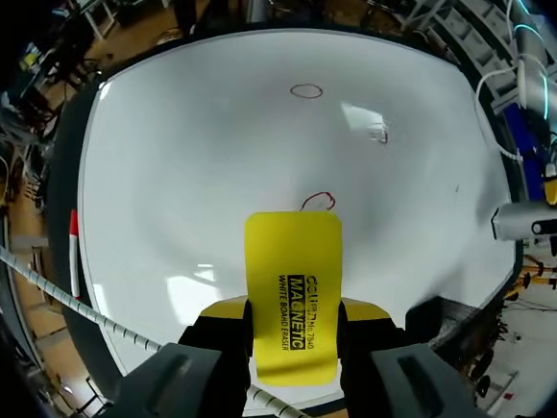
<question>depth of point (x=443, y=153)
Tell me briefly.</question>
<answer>238mm from the camera.</answer>
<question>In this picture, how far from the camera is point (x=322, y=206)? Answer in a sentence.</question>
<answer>That's 216mm.</answer>
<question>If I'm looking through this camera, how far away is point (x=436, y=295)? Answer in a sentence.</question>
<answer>It's 209mm away.</answer>
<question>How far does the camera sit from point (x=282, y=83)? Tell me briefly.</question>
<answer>Estimated at 233mm.</answer>
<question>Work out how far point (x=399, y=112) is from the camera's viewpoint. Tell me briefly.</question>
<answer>Around 240mm.</answer>
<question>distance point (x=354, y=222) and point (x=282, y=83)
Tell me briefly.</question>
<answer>Roughly 202mm in a straight line.</answer>
